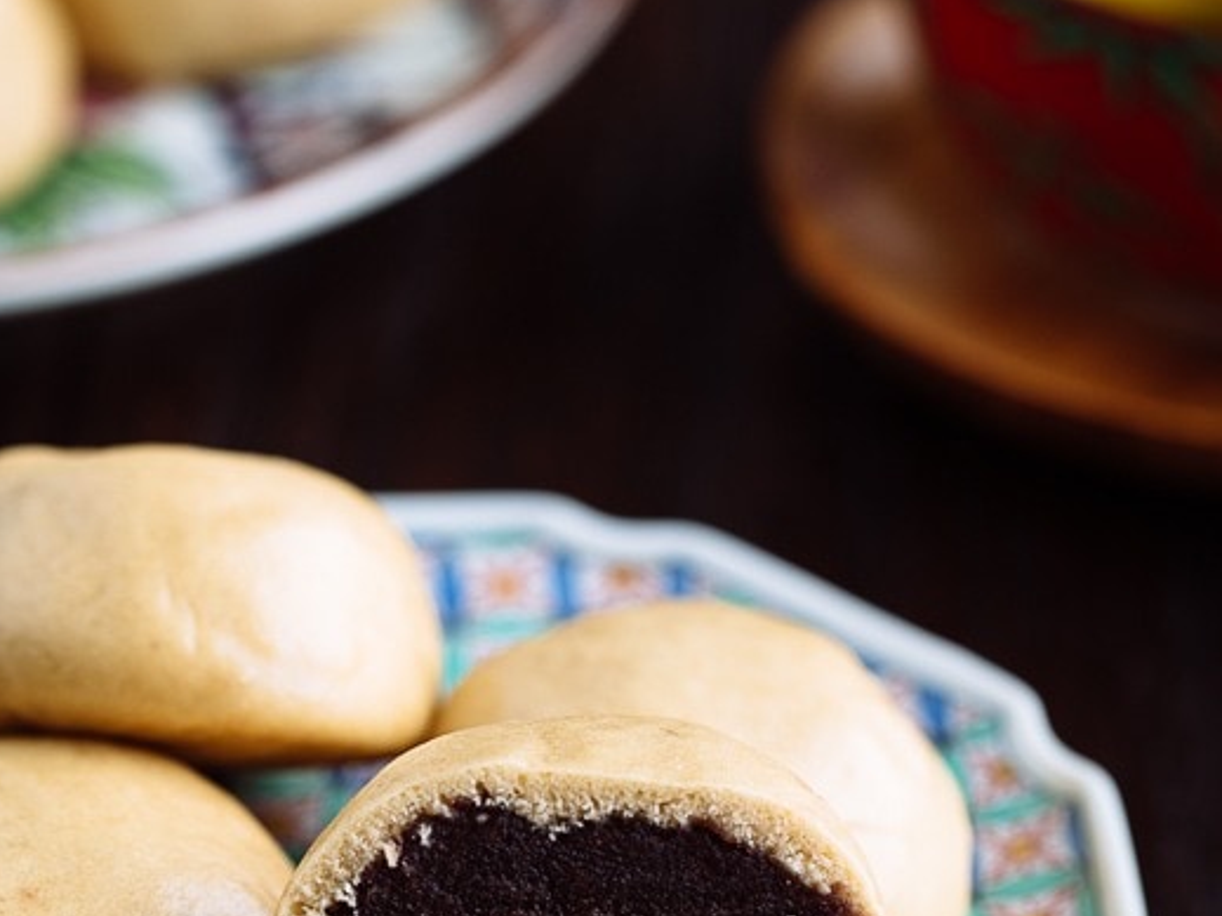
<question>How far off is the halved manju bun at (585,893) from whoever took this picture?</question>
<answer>~33.4 centimeters</answer>
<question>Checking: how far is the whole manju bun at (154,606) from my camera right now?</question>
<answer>~35.4 centimeters</answer>
